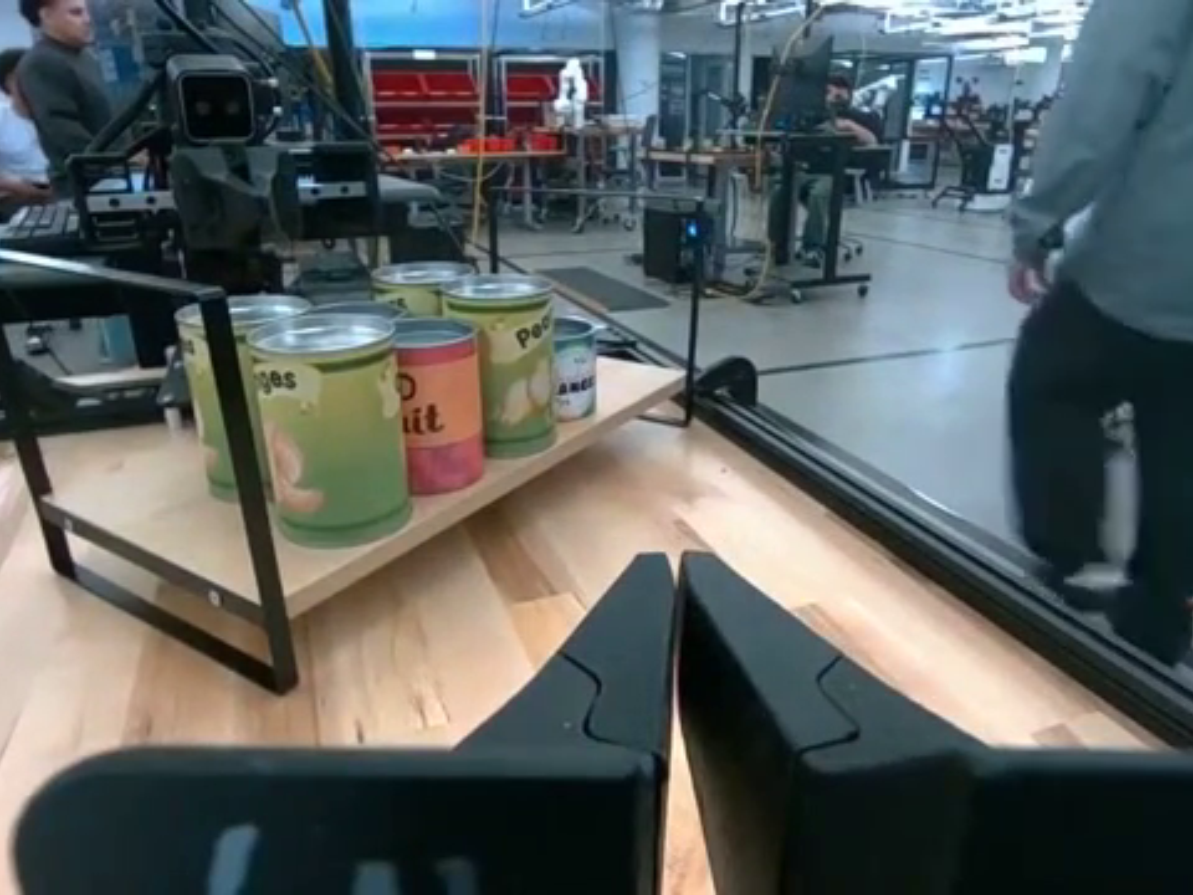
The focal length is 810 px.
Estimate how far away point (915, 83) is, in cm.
393.5
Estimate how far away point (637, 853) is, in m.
0.034
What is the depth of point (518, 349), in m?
0.477
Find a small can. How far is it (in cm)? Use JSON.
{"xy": [441, 371], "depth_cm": 41.6}
